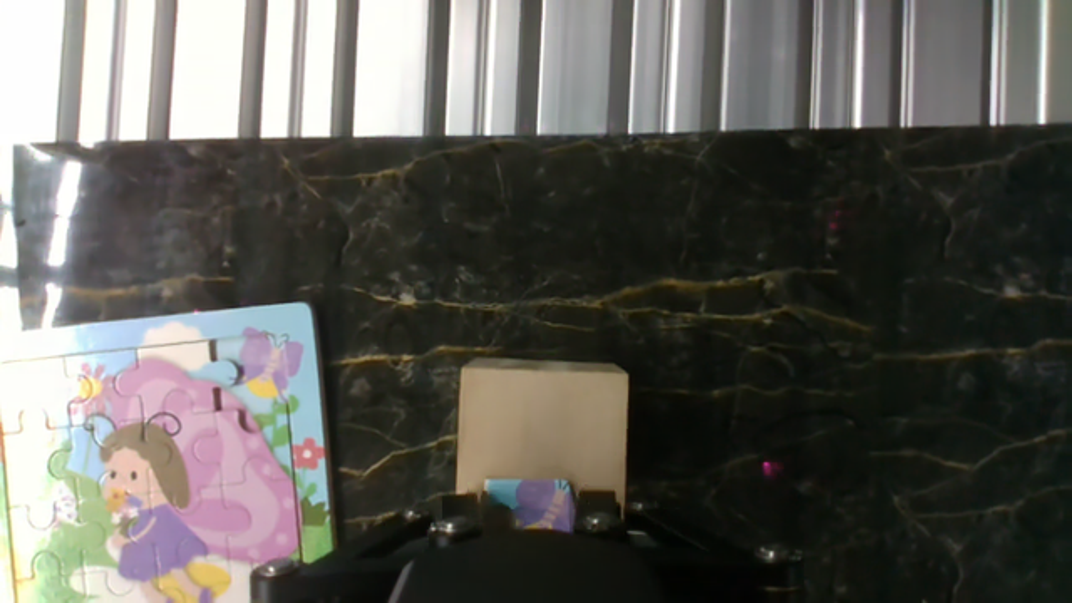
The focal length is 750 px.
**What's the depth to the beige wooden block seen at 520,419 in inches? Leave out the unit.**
10.2

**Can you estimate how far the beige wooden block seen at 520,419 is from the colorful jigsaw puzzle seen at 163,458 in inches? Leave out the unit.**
6.4

